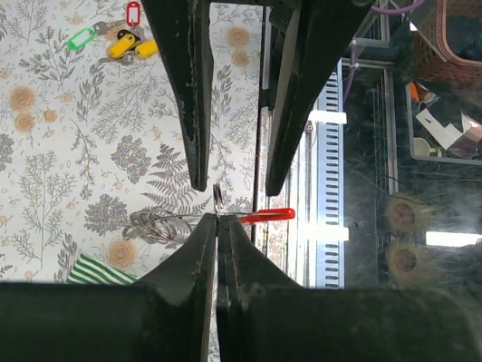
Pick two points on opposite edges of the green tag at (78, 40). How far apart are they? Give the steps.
True size ~ 5.0 cm
Edge pixels: (69, 48), (93, 29)
Size in pixels = sqrt((93 - 69)**2 + (48 - 29)**2) = 31 px
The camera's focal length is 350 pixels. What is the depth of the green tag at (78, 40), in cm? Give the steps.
Depth = focal length * true size / size in pixels = 350 * 5.0 / 31 = 56.5 cm
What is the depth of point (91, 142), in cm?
52.9
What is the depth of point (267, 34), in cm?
58.6
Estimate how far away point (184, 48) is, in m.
0.104
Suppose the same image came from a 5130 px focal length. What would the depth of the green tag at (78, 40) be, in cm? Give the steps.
Depth = focal length * true size / size in pixels = 5130 * 5.0 / 31 = 827.4 cm
